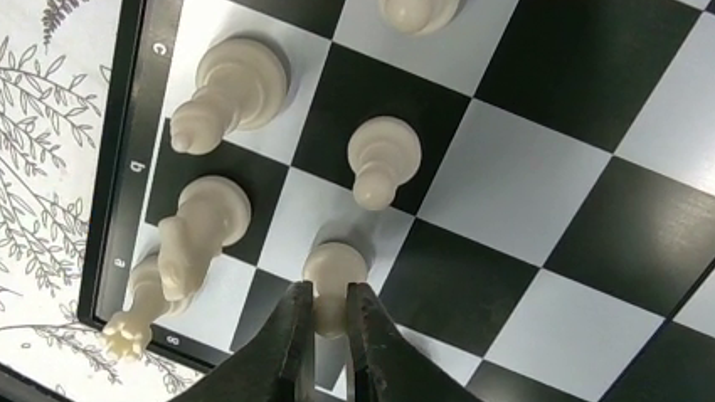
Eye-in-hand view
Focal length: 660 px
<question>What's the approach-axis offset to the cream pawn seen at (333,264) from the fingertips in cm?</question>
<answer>1.0</answer>
